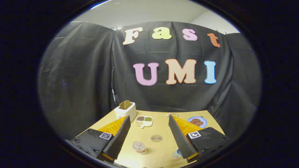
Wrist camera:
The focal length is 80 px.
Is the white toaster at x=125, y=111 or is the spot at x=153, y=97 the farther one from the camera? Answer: The spot at x=153, y=97.
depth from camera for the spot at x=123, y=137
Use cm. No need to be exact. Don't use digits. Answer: Nine centimetres.
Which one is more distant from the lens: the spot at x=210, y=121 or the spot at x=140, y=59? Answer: The spot at x=140, y=59.
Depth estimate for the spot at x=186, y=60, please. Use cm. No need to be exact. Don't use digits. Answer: Seventy-two centimetres.
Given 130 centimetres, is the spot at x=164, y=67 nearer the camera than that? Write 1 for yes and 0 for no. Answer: 1
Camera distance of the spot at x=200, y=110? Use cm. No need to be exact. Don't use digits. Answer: Seventy-eight centimetres.
